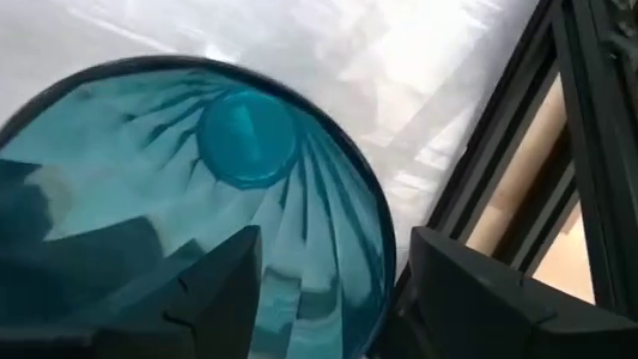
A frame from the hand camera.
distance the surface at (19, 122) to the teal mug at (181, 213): 4.1 in
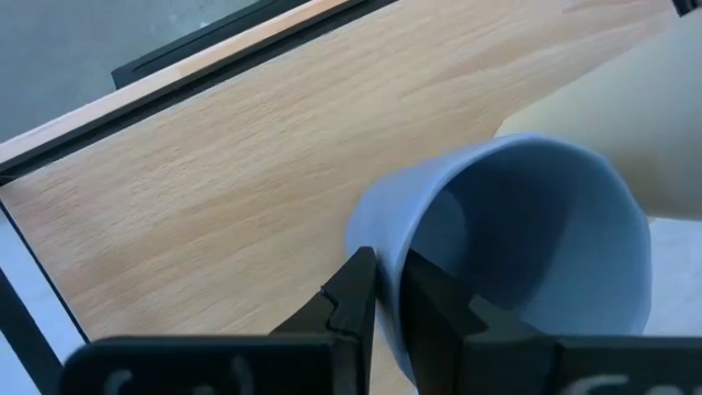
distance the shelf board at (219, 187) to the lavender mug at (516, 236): 5.6 in
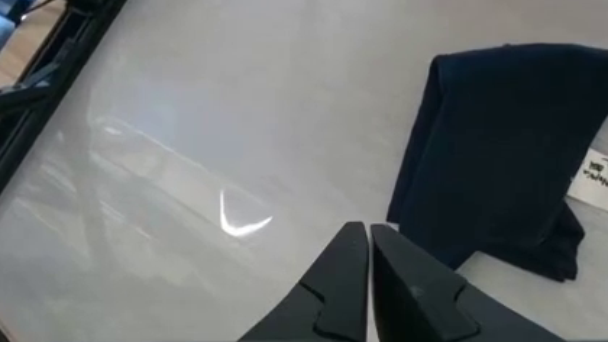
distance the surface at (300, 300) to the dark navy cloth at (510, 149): 10.4 in
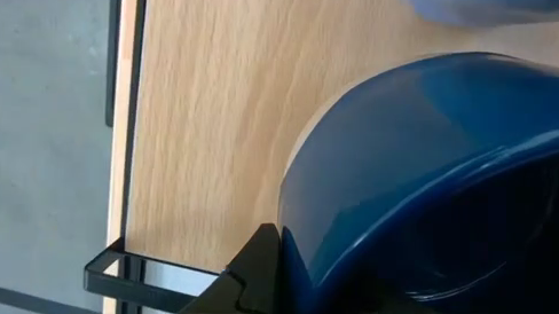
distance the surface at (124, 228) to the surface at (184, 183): 1.6 in
